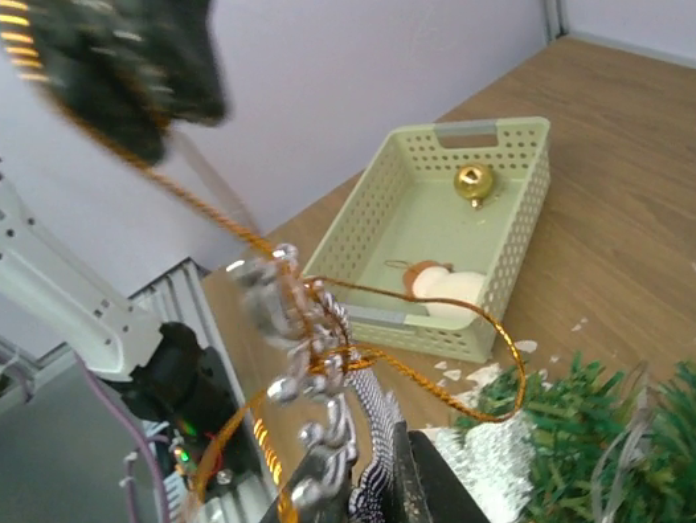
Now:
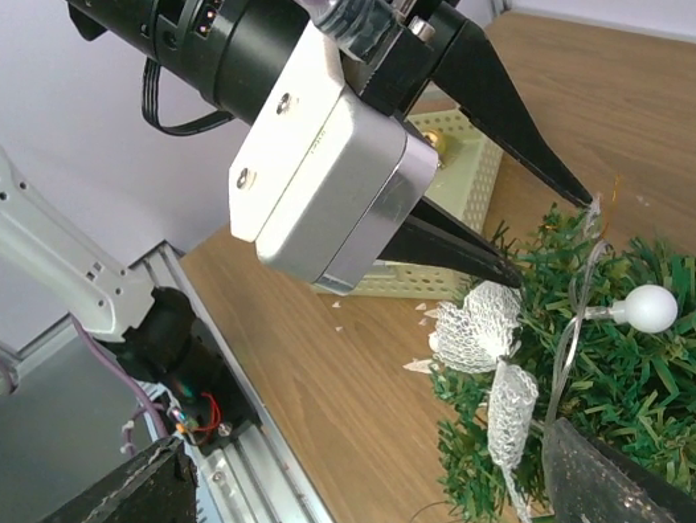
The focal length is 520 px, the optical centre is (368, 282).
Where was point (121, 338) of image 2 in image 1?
[127, 377]
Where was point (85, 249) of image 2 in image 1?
[93, 286]
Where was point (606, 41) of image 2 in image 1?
[671, 78]
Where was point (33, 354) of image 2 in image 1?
[53, 362]
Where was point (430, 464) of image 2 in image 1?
out of view
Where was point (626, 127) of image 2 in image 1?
[686, 181]
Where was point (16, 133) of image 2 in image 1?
[45, 147]
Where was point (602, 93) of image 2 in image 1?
[661, 138]
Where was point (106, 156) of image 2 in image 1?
[134, 173]
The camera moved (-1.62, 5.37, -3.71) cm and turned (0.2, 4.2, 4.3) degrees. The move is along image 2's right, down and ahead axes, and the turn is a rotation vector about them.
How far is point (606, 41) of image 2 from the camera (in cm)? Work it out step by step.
Match in image 1: (671, 78)
Lens distortion: small
Without the rotation = (671, 78) rotated by (-0.2, -4.2, -4.3) degrees = (606, 68)
Disparity in y = 68 − 41 = 27 px
Pixels from centre = 68 − 282 = -214 px
Depth = (focal length × move down − pixels from centre × move ahead) / disparity = (520 × 5.37 − (-214) × (-3.71)) / 27 = (2792.4 − 793.94) / 27 = 1998.46 / 27 = 74.0 cm
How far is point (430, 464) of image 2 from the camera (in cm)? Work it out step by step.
Match in image 1: out of view, so can't triangulate
Depth by eye ≈ 45.0 cm
